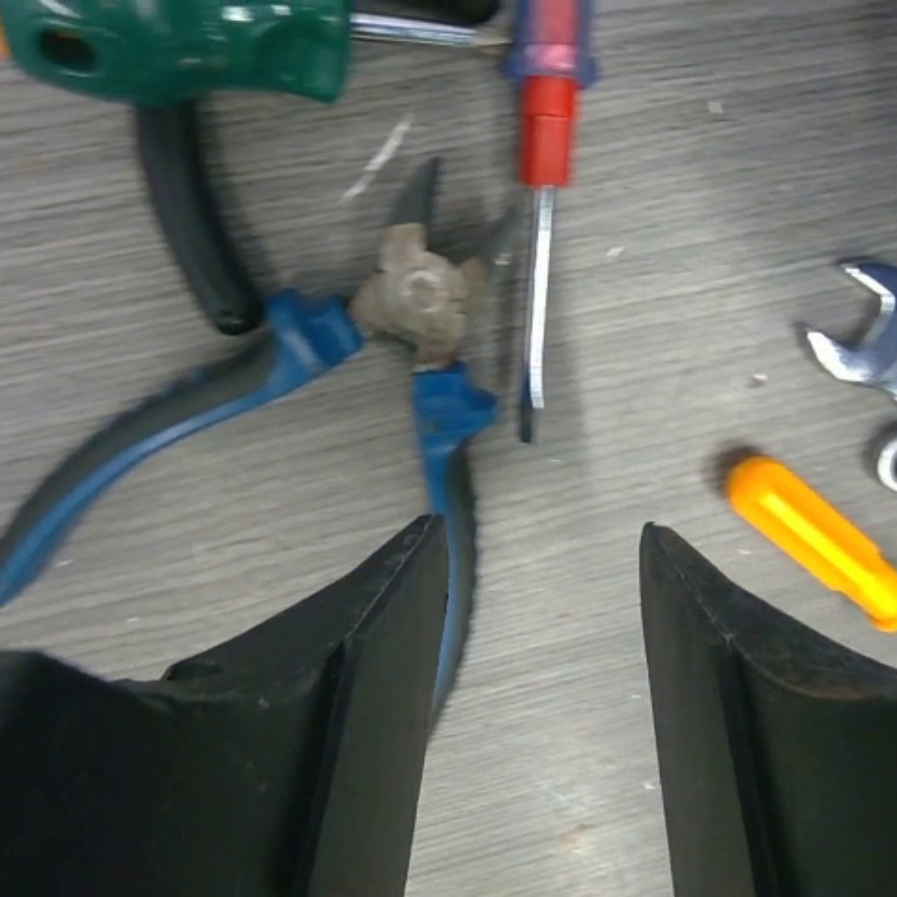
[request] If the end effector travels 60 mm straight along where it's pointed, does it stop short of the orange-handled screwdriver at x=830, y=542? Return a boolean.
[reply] False
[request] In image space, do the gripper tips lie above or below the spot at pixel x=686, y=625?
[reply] Above
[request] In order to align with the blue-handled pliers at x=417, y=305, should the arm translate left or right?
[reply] Left
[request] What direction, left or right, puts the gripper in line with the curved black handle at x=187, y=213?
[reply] Left
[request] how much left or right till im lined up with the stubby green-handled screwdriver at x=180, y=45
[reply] Left by 63 mm
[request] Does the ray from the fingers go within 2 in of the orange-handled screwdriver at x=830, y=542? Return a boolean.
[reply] False
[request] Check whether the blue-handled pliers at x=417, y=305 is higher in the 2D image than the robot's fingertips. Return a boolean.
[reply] True
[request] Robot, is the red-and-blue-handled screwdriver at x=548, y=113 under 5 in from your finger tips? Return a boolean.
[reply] True
